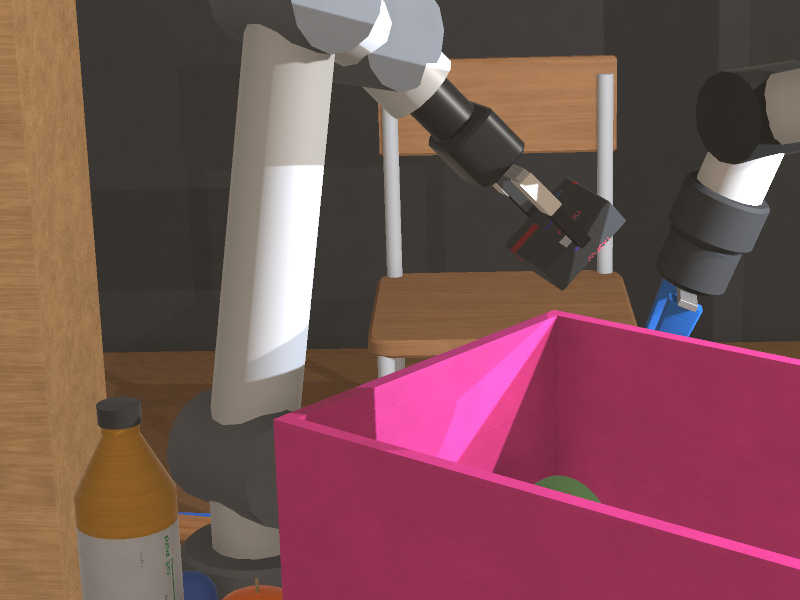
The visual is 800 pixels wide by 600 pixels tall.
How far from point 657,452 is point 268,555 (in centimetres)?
31.1

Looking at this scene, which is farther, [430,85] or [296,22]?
[430,85]

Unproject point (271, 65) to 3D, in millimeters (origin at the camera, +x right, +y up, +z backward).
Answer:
(-94, 172, -1315)

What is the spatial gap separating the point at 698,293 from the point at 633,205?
9.191 feet

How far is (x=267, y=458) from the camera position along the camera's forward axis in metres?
1.340

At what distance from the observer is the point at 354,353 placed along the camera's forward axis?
14.207 ft

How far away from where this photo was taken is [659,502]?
4.320 feet

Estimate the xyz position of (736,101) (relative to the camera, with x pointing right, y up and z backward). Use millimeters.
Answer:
(264, 156, -1408)

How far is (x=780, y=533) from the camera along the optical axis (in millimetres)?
1253

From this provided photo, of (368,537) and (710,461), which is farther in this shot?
(710,461)

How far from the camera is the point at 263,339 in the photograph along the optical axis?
4.414ft

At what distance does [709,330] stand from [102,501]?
3.264 meters

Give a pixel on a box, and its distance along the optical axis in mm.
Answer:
(552, 242), 1586 mm

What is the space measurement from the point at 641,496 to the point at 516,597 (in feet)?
1.028

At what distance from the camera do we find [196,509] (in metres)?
3.422

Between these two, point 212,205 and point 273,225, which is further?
point 212,205

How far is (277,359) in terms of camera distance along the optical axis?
1351mm

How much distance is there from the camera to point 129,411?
1201mm
